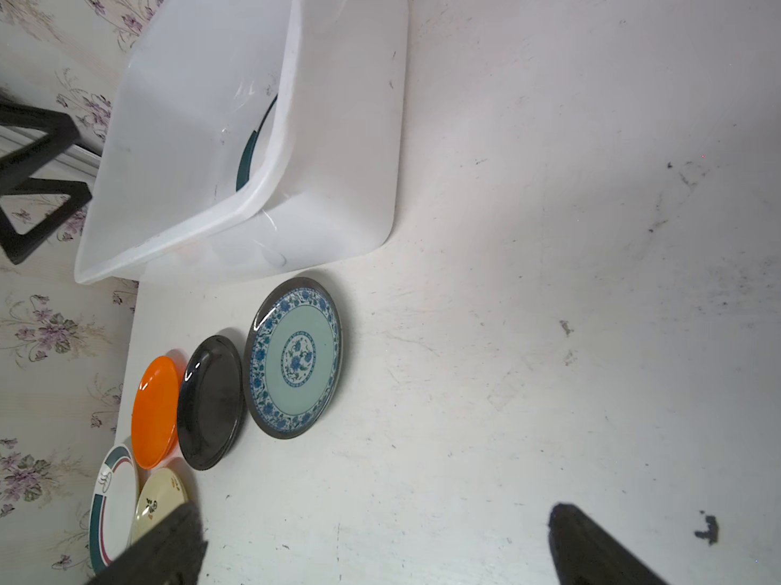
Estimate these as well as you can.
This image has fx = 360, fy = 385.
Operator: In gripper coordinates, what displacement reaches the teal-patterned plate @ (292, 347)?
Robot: 0.083m left, 0.110m down, 0.266m forward
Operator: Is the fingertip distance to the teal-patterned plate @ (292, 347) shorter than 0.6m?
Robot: Yes
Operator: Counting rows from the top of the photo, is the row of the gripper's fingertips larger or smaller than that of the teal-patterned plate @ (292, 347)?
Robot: Larger
